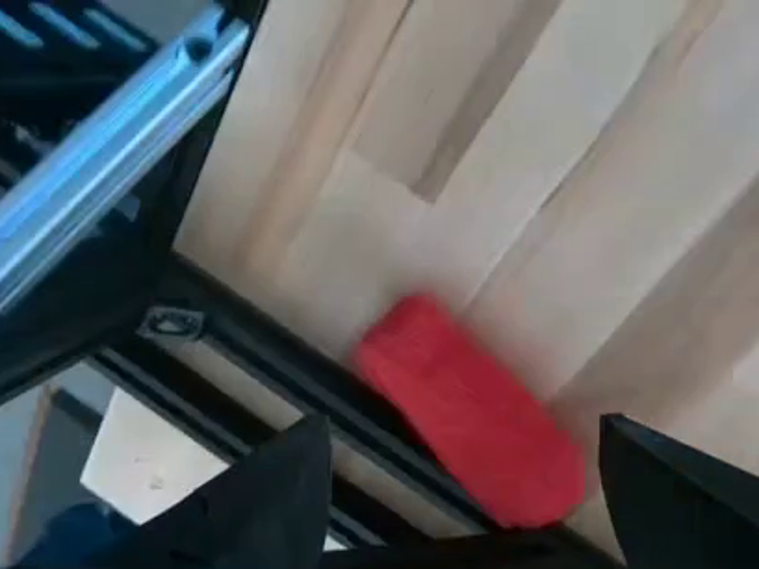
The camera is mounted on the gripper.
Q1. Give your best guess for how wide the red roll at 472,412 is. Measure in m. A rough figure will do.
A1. About 0.05 metres.

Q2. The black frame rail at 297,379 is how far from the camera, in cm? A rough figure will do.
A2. Around 27 centimetres.

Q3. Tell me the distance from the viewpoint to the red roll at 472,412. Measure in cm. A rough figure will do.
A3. I'd say 23 centimetres.

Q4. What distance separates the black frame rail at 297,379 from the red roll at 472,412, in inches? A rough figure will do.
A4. roughly 3 inches

